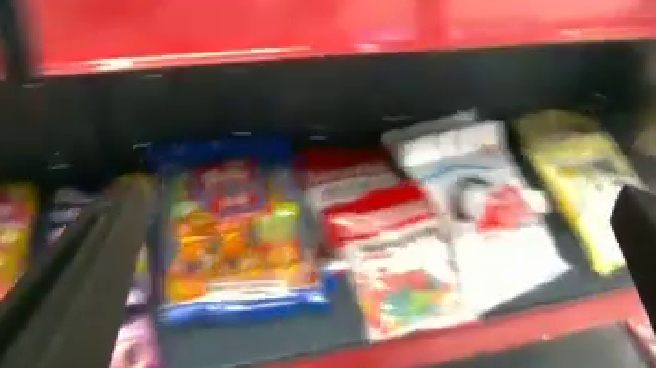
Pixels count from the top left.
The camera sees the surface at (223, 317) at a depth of 577 mm.
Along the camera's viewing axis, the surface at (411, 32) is 298 mm out.
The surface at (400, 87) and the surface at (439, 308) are 290 mm apart.
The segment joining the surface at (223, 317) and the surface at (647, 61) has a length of 698 mm.
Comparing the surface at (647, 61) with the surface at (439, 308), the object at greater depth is the surface at (647, 61).
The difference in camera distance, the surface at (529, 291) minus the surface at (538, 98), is -182 mm.
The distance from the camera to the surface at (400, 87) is 769 mm.
